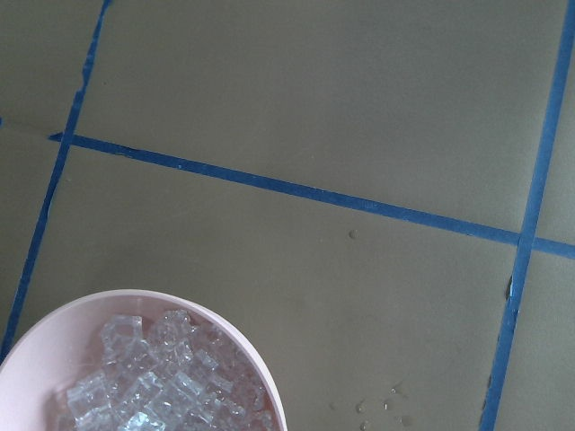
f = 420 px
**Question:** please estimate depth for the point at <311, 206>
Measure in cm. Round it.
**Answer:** About 35 centimetres.

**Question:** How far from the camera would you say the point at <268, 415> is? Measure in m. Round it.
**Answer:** I'd estimate 0.30 metres.

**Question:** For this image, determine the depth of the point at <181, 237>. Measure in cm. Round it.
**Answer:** Estimated at 36 centimetres.

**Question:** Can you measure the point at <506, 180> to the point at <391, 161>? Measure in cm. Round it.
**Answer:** Estimated: 9 centimetres.

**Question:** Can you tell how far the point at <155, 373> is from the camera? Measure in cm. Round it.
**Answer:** I'd estimate 30 centimetres.

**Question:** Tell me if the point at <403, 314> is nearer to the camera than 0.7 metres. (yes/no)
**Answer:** yes

